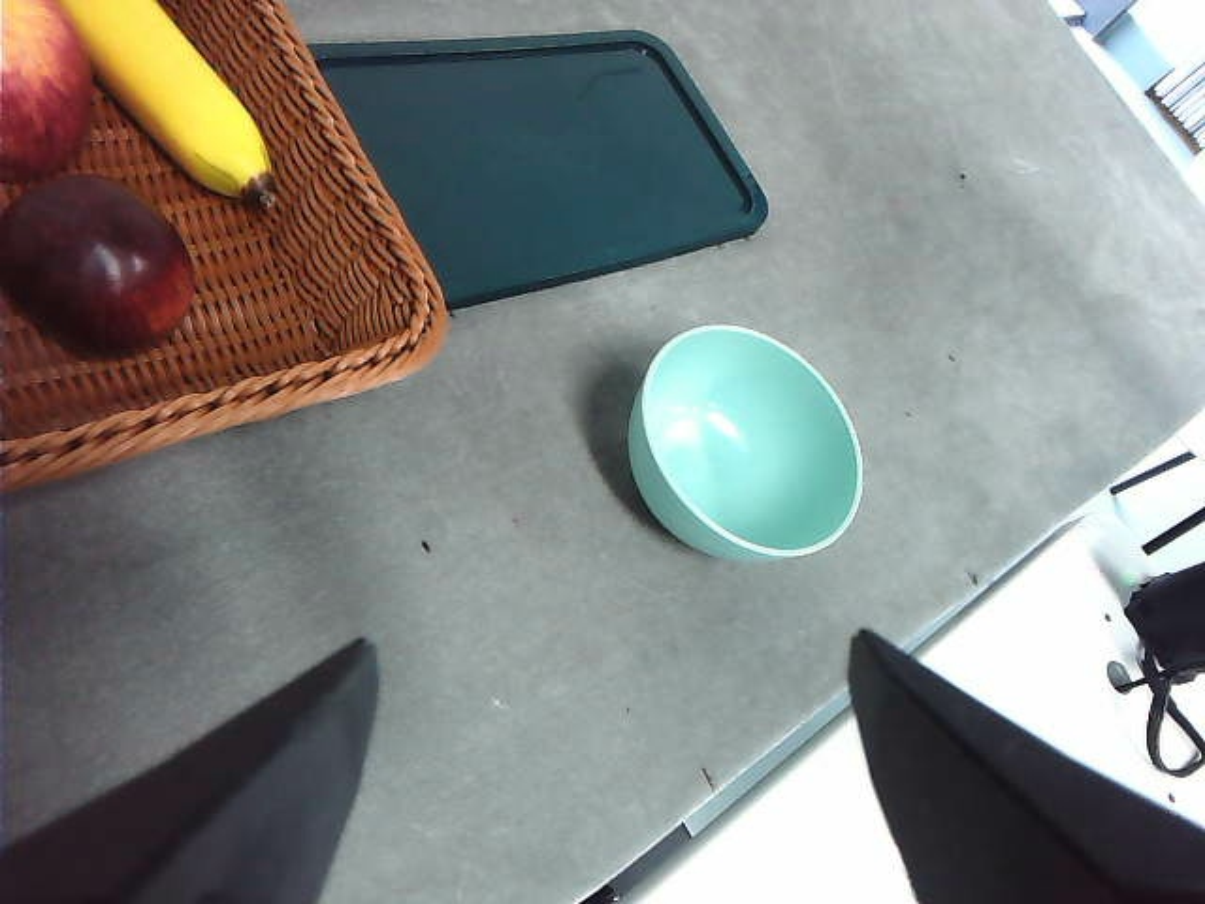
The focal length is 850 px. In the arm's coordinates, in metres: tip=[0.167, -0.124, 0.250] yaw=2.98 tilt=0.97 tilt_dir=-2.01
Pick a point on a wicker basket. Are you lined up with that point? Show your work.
Wicker basket: at (302, 283)
Spot straight below the gripper: (376, 855)
Gap right in the picture ≈ -0.070 m
Gap up in the picture ≈ 0.223 m
Picture right, in the arm's axes = (cos(yaw), sin(yaw)) = (cos(2.98), sin(2.98)) = (-0.987, 0.161)
Picture up, in the arm's axes = (-sin(yaw), cos(yaw)) = (-0.161, -0.987)
Move = gap right × picture right + gap up × picture up = -0.070 × (-0.987, 0.161) + 0.223 × (-0.161, -0.987) = (0.033, -0.231) m
Goal = tip + move = (0.167, -0.124) + (0.033, -0.231) = (0.200, -0.355) m
Length of the move = √(0.033² + (-0.231)²) = 0.233 m
Lined up (within 0.02 m)? 0.233 ≥ 0.02, so no
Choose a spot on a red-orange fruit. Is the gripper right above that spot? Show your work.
Red-orange fruit: at (38, 85)
Spot straight below the gripper: (376, 855)
Gap right in the picture ≈ -0.167 m
Gap up in the picture ≈ 0.233 m
Picture right, in the arm's axes = (cos(yaw), sin(yaw)) = (cos(2.98), sin(2.98)) = (-0.987, 0.161)
Picture up, in the arm's axes = (-sin(yaw), cos(yaw)) = (-0.161, -0.987)
Move = gap right × picture right + gap up × picture up = -0.167 × (-0.987, 0.161) + 0.233 × (-0.161, -0.987) = (0.127, -0.257) m
Goal = tip + move = (0.167, -0.124) + (0.127, -0.257) = (0.294, -0.381) m
Length of the move = √(0.127² + (-0.257)²) = 0.287 m
Lined up (within 0.02 m)? 0.287 ≥ 0.02, so no
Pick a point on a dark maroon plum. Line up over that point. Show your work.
Dark maroon plum: at (95, 264)
Spot straight below the gripper: (376, 855)
Gap right in the picture ≈ -0.130 m
Gap up in the picture ≈ 0.167 m
Picture right, in the arm's axes = (cos(yaw), sin(yaw)) = (cos(2.98), sin(2.98)) = (-0.987, 0.161)
Picture up, in the arm's axes = (-sin(yaw), cos(yaw)) = (-0.161, -0.987)
Move = gap right × picture right + gap up × picture up = -0.130 × (-0.987, 0.161) + 0.167 × (-0.161, -0.987) = (0.101, -0.186) m
Goal = tip + move = (0.167, -0.124) + (0.101, -0.186) = (0.268, -0.310) m
Length of the move = √(0.101² + (-0.186)²) = 0.212 m
Lined up to begin with (within 0.02 m)? 0.212 ≥ 0.02, so no
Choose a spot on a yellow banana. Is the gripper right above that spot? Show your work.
Yellow banana: at (170, 85)
Spot straight below the gripper: (376, 855)
Gap right in the picture ≈ -0.133 m
Gap up in the picture ≈ 0.271 m
Picture right, in the arm's axes = (cos(yaw), sin(yaw)) = (cos(2.98), sin(2.98)) = (-0.987, 0.161)
Picture up, in the arm's axes = (-sin(yaw), cos(yaw)) = (-0.161, -0.987)
Move = gap right × picture right + gap up × picture up = -0.133 × (-0.987, 0.161) + 0.271 × (-0.161, -0.987) = (0.088, -0.289) m
Goal = tip + move = (0.167, -0.124) + (0.088, -0.289) = (0.255, -0.413) m
Length of the move = √(0.088² + (-0.289)²) = 0.302 m
Lined up (within 0.02 m)? 0.302 ≥ 0.02, so no
